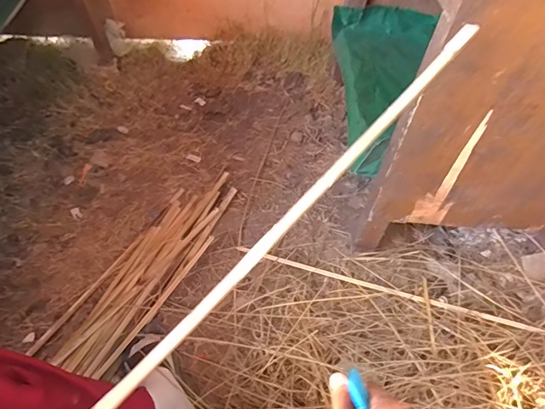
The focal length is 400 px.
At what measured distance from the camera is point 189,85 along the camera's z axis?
148.1 cm

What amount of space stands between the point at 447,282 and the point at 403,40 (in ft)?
2.545

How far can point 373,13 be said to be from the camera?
1307mm

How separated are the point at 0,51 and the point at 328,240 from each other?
1408 mm

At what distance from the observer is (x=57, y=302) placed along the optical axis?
943mm

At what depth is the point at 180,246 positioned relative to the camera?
100.0 centimetres

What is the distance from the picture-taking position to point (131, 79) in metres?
1.475

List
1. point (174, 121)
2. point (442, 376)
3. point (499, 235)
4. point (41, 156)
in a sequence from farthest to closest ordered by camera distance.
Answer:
point (174, 121)
point (41, 156)
point (499, 235)
point (442, 376)

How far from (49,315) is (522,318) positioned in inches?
41.79

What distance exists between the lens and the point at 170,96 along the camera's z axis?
1435 mm

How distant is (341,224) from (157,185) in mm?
544

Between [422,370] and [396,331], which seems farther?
[396,331]

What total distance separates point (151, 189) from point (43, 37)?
36.86 inches

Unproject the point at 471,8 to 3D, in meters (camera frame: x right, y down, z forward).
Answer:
(0.262, -0.254, 0.570)

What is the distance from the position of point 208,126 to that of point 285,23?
1.737 feet

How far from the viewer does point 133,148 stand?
4.165 feet

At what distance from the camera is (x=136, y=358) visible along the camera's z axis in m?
0.809

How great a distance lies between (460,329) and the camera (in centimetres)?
77.6

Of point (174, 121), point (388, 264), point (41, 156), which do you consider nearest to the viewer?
point (388, 264)

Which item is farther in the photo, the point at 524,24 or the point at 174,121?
the point at 174,121

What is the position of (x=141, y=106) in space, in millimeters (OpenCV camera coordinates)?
(-450, -326, 1386)

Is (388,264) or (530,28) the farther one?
(388,264)

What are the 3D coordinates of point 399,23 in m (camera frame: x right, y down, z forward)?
(0.388, -0.545, 1.310)
